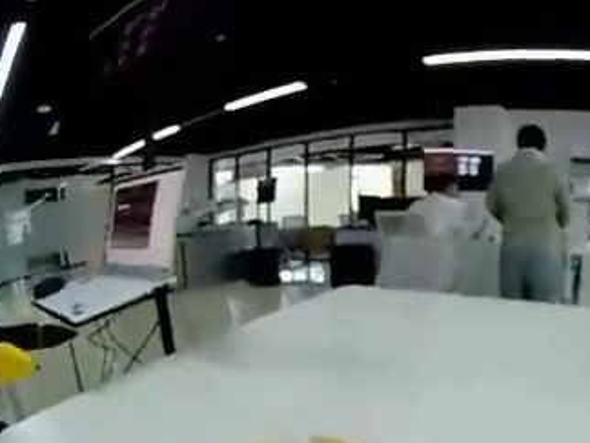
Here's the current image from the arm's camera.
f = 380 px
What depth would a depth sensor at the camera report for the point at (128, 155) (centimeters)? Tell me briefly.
The scene depth at the point at (128, 155) is 650 cm.

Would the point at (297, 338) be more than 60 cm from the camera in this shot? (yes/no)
yes

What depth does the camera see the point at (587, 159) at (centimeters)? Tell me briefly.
The scene depth at the point at (587, 159) is 411 cm.

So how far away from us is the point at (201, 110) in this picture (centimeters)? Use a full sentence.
Seen from the camera, the point at (201, 110) lies at a depth of 587 cm.

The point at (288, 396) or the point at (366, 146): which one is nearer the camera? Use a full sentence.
Looking at the point at (288, 396) and the point at (366, 146), what sits nearer the lens is the point at (288, 396).

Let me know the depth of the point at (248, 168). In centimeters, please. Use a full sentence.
Seen from the camera, the point at (248, 168) lies at a depth of 651 cm.

